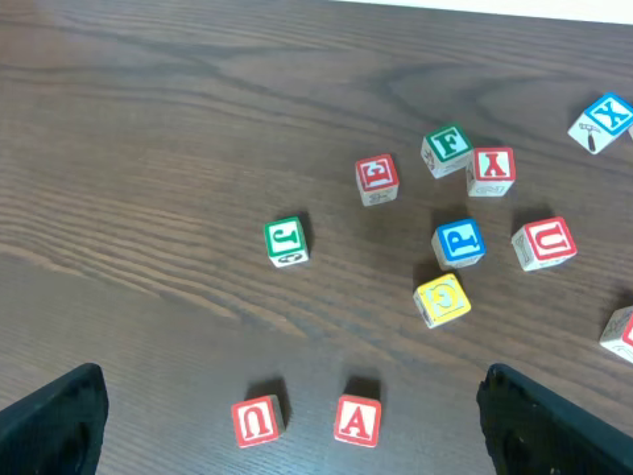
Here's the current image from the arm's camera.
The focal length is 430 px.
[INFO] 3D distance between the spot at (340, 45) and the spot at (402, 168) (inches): 6.1
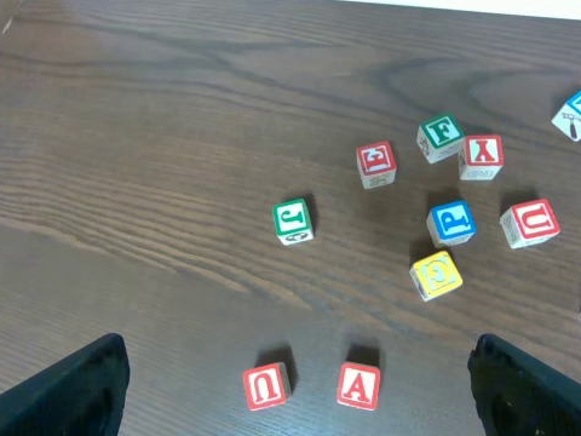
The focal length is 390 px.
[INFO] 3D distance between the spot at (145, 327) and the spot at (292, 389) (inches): 6.0
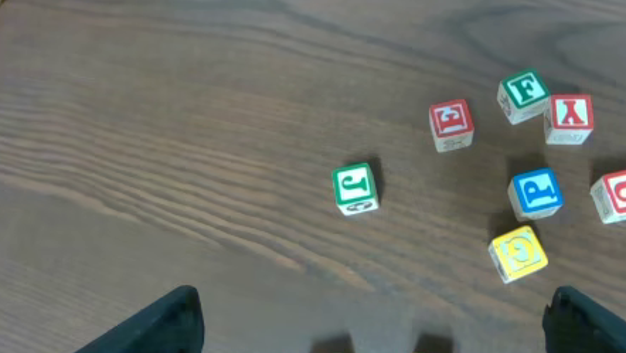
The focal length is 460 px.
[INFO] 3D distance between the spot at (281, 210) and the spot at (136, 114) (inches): 7.3
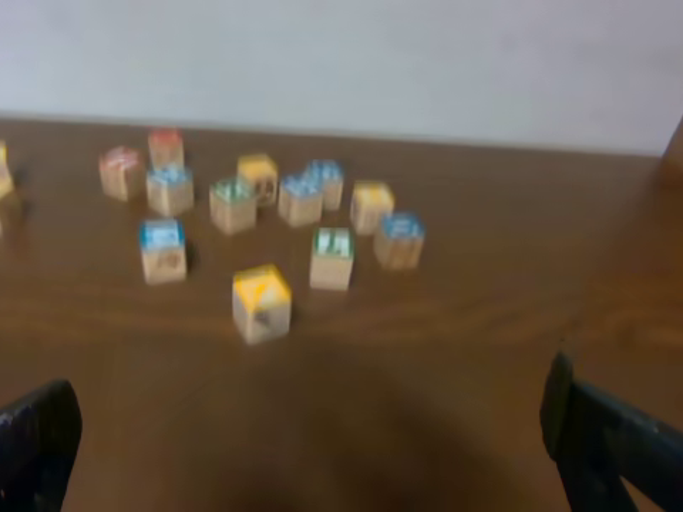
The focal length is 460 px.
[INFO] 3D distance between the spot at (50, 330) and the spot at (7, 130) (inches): 13.9
